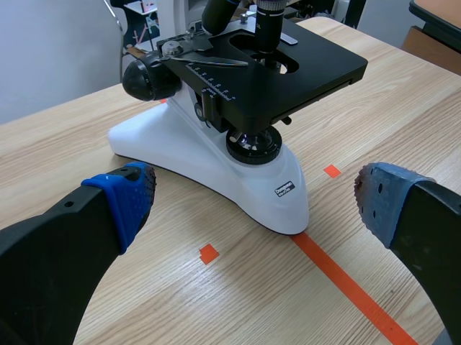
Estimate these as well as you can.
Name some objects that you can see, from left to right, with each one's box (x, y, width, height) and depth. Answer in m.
black and white microscope: [109, 0, 258, 234]; 0.218 m
orange tape strip: [200, 244, 19, 20]; 0.329 m
orange tape strip: [291, 232, 127, 113]; 0.280 m
orange tape square: [324, 165, 17, 13]; 0.413 m

